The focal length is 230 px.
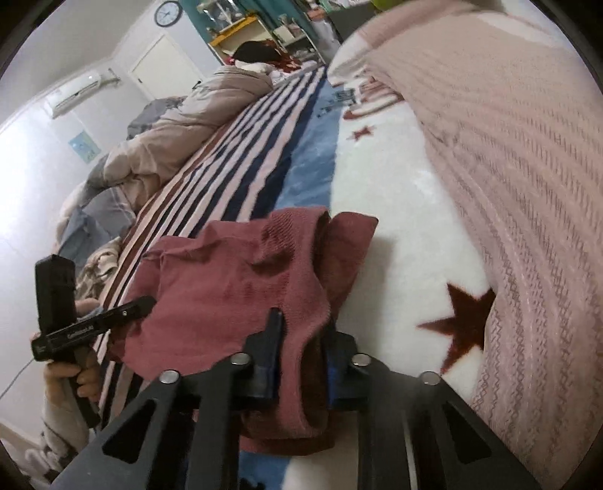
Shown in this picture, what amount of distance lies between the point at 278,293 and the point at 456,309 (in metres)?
0.103

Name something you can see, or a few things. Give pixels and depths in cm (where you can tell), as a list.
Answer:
- pants (245, 274): 16.3 cm
- pink knitted pillow (528, 188)

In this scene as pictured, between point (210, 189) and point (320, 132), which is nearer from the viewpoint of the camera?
point (320, 132)

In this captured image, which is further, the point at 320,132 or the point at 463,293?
the point at 320,132

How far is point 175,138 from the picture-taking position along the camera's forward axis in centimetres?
70.2

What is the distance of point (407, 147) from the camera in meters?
0.185

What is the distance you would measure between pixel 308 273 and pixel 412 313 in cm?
5.9

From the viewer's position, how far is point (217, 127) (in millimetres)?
848

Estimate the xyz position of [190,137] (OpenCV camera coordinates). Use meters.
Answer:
(-0.410, -0.463, 0.750)

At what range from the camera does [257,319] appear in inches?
5.44

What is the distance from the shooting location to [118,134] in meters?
2.003

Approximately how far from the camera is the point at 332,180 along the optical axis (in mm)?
221

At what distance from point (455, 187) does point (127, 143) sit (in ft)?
3.165

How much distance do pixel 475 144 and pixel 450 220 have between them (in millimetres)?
52

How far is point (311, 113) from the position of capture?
40.1cm

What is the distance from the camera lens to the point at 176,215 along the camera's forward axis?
0.433 meters

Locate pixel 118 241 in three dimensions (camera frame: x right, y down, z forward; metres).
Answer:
(-0.542, -0.047, 0.554)

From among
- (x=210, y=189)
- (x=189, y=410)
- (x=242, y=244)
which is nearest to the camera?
(x=189, y=410)
